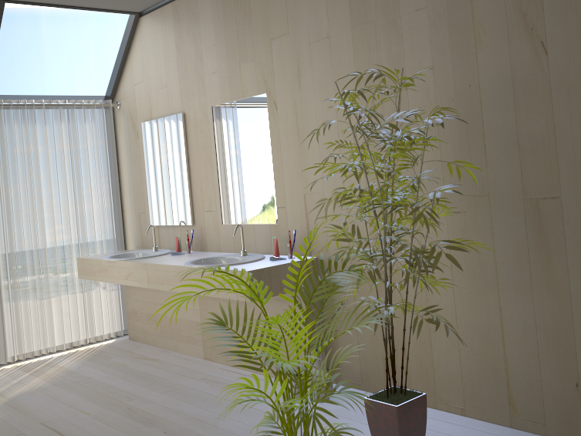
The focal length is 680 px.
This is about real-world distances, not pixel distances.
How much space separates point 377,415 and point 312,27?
2251 millimetres

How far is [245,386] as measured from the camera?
98.0 inches

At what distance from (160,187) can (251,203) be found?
46.9 inches

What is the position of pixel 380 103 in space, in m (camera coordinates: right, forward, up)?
(0.36, 2.71, 0.46)

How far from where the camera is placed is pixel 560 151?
2.93 m

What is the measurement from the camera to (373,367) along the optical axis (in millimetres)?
3980

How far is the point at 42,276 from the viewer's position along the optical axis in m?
5.70

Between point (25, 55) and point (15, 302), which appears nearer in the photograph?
point (15, 302)

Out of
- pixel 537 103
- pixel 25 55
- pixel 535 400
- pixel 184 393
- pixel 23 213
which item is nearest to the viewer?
pixel 537 103

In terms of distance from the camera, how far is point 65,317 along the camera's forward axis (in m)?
5.80

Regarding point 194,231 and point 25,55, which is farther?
point 25,55

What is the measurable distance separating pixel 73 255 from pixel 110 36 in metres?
11.1

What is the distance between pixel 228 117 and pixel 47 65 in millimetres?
11855

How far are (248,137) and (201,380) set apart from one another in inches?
64.7

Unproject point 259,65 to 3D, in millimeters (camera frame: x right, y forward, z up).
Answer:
(-205, 4480, 1014)

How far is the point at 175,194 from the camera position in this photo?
5437 mm

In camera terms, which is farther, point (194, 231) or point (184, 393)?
point (194, 231)

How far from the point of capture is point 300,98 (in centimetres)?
420

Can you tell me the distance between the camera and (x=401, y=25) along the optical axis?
11.6 feet

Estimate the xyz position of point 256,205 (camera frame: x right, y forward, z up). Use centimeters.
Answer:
(-23, 468, 9)

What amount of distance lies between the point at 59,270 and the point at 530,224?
160 inches

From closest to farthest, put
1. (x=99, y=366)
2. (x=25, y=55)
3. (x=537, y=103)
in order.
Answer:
(x=537, y=103)
(x=99, y=366)
(x=25, y=55)

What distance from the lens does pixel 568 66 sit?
285 centimetres
